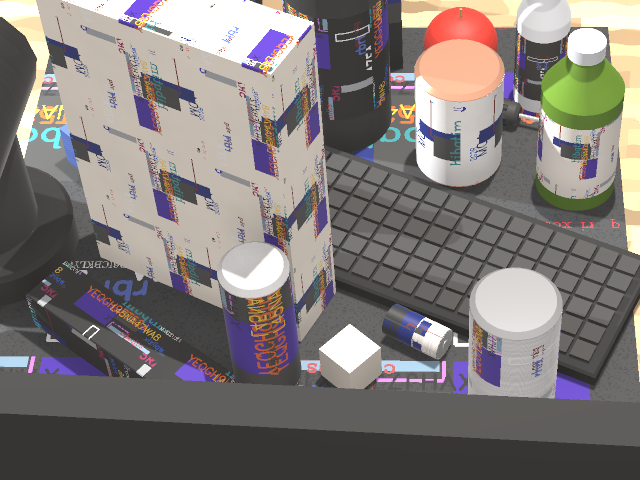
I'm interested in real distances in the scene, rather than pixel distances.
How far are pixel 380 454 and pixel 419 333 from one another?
626mm

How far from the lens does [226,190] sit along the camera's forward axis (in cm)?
117.9

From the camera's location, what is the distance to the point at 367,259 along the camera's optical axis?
1.31 meters

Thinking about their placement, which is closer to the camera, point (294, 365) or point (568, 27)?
point (294, 365)

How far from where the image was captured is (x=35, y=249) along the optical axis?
1311mm

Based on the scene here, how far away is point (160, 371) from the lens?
1.22 meters

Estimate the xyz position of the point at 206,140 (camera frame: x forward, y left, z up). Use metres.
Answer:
(1.147, 0.081, 0.071)

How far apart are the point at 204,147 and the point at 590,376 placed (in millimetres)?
344

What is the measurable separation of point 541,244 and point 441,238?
0.268 feet

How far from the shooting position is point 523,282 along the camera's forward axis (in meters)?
1.15

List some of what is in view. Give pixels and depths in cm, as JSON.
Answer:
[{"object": "box", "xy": [114, 331], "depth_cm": 124.4}]

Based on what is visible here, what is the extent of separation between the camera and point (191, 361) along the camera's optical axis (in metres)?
1.22

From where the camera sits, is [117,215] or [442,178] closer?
[117,215]

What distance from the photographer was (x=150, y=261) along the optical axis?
130.9 centimetres

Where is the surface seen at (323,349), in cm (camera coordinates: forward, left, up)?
(122.9, -0.3, -8.4)

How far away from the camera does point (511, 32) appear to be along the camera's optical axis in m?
1.50

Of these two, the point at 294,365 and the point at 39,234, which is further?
the point at 39,234

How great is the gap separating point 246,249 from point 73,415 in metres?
0.55
